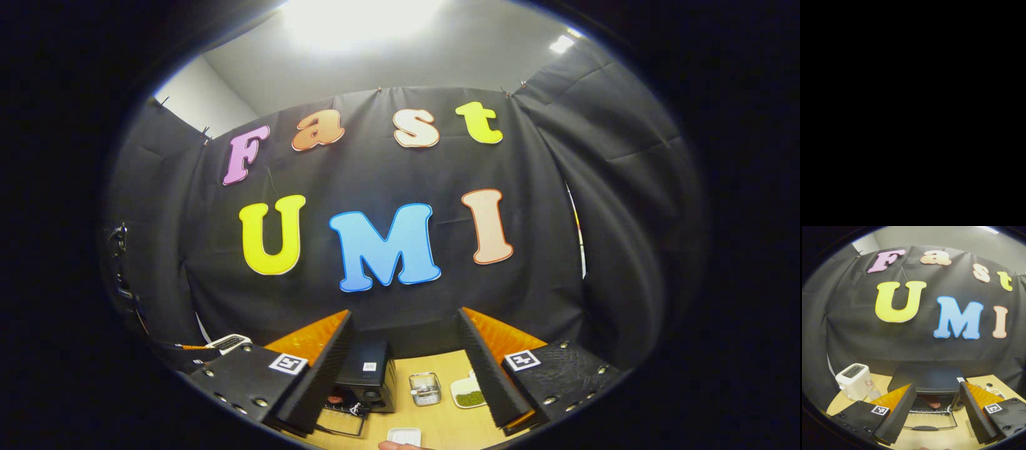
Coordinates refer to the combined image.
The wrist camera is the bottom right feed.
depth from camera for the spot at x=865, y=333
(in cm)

67.4

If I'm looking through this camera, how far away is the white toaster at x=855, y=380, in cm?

41.0

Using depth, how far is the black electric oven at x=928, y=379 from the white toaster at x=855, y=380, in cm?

37.7

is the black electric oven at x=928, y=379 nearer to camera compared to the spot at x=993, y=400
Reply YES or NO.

NO

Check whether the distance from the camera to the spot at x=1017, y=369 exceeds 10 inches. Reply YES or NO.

YES

